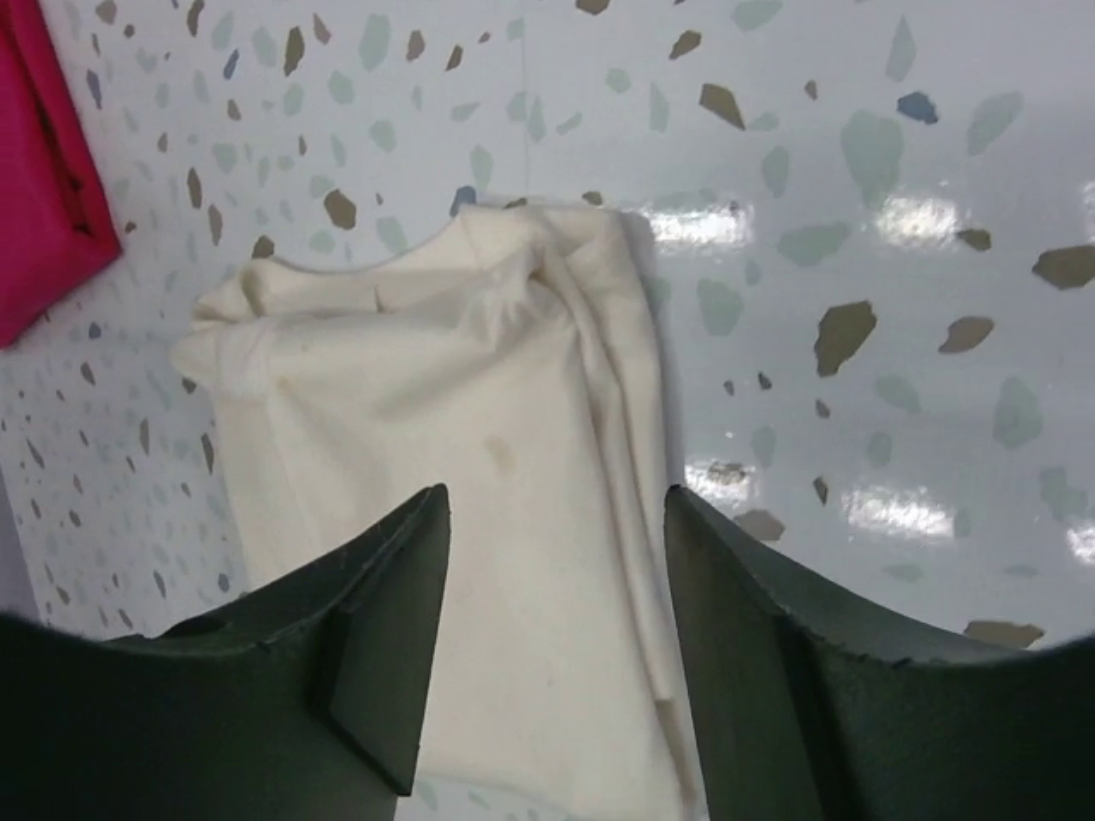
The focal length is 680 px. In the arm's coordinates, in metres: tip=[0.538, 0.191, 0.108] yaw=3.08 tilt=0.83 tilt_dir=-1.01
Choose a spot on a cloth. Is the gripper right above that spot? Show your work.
Cloth: at (485, 363)
Going straight down, the gripper lands at: (712, 418)
Gap right in the picture ≈ -0.073 m
Gap up in the picture ≈ 0.017 m
Picture right, in the arm's axes = (cos(yaw), sin(yaw)) = (cos(3.08), sin(3.08)) = (-0.998, 0.062)
Picture up, in the arm's axes = (-sin(yaw), cos(yaw)) = (-0.062, -0.998)
Move = gap right · picture right + gap up · picture up = -0.073 · (-0.998, 0.062) + 0.017 · (-0.062, -0.998) = (0.072, -0.021) m
Target = tip + move = (0.538, 0.191) + (0.072, -0.021) = (0.610, 0.170) m
Length of the move = √(0.072² + (-0.021)²) = 0.075 m
Lined up (within 0.02 m)? 0.075 ≥ 0.02, so no
